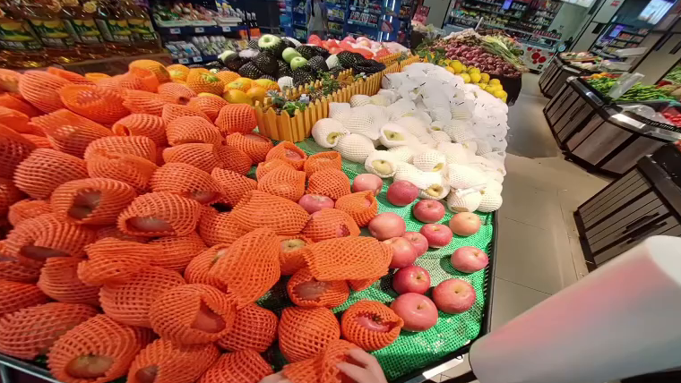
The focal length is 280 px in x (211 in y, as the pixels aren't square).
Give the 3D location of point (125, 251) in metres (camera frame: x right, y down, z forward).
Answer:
(-0.276, 0.109, 0.409)

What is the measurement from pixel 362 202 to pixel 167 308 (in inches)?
15.47

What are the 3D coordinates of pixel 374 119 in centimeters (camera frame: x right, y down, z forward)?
(10.5, -26.3, 83.0)

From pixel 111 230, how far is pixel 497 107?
5.813 ft

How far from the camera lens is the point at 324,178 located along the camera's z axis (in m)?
0.69

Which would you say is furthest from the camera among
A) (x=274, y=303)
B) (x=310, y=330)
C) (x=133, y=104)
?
(x=133, y=104)

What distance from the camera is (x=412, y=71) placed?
1498 millimetres

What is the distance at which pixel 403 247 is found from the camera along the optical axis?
0.52 meters

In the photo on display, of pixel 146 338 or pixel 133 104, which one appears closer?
pixel 146 338

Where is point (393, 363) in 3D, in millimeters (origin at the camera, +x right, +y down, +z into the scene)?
(86, 377, 410)

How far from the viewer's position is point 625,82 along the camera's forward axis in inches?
120.41

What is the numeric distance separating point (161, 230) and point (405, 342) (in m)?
0.46

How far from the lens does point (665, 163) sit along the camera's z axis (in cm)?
182.4

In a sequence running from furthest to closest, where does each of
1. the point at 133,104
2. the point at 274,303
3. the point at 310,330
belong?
the point at 133,104, the point at 274,303, the point at 310,330

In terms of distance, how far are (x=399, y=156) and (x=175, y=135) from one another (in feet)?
1.71

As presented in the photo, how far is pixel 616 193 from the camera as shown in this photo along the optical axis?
6.882 ft

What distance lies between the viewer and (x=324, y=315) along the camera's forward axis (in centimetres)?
42.4

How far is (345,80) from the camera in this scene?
1.12 meters

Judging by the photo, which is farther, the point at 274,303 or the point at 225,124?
the point at 225,124

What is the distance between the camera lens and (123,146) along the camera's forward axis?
607mm

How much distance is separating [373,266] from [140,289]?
318 mm

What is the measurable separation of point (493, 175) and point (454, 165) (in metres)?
0.23

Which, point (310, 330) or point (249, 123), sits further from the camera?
point (249, 123)
